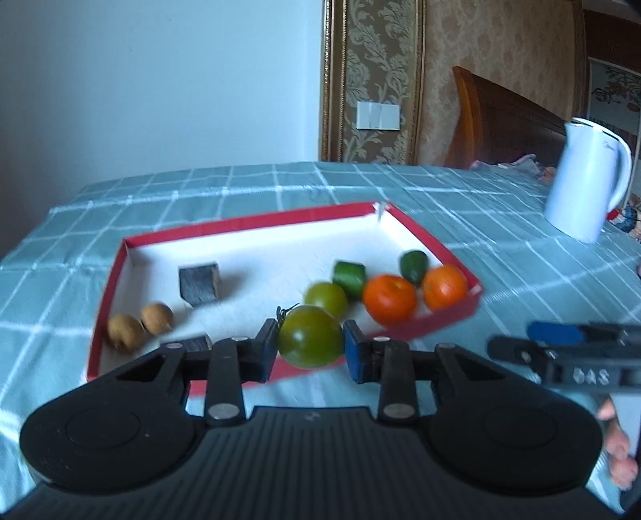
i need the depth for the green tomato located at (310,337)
0.128 m
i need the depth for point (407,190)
0.516 m
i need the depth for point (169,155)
0.721 m
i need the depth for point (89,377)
0.131 m
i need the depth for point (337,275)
0.244 m
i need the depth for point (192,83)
0.651 m
